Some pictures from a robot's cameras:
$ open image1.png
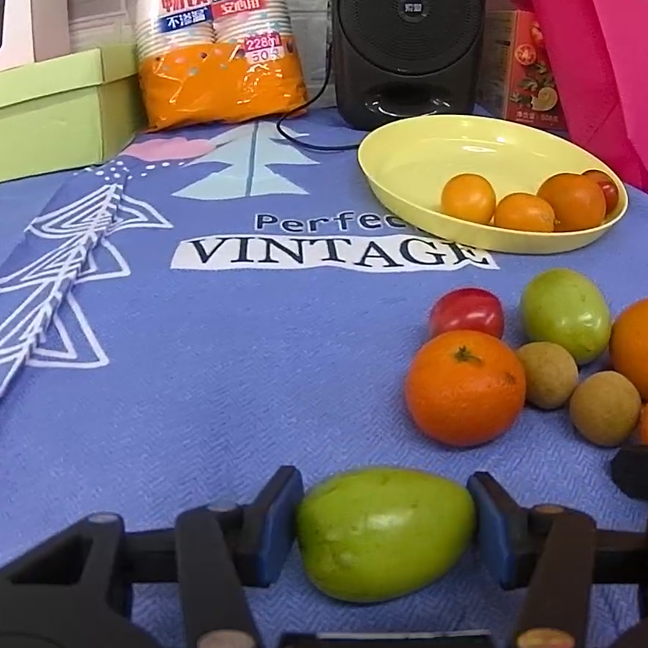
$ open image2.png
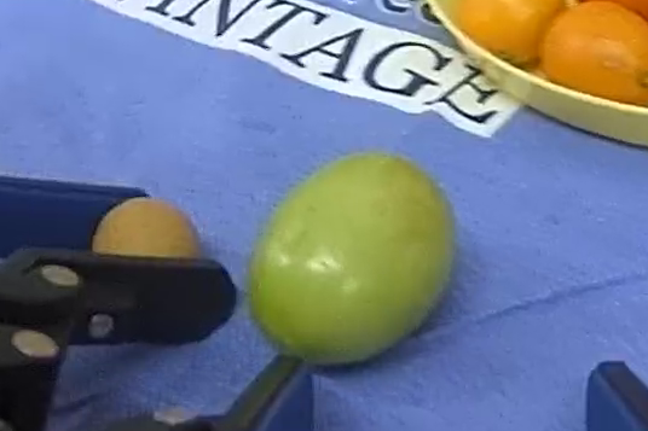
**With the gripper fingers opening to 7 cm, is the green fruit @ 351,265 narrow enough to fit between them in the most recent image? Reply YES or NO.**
YES

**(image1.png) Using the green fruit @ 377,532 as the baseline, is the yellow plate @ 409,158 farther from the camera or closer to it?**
farther

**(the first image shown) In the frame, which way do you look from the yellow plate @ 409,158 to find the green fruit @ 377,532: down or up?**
down

